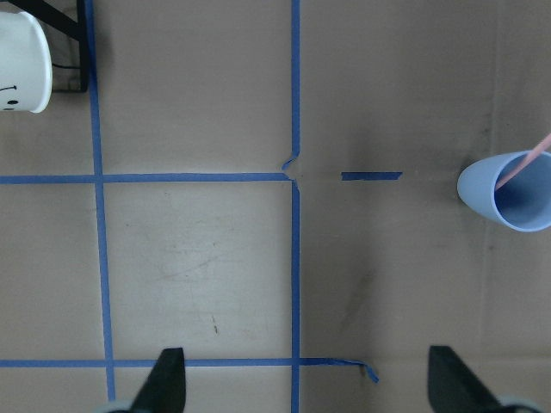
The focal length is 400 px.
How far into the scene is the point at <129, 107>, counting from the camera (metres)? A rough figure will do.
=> 0.47
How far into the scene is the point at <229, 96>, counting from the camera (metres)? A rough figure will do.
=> 0.47
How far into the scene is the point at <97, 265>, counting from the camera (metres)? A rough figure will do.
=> 0.50
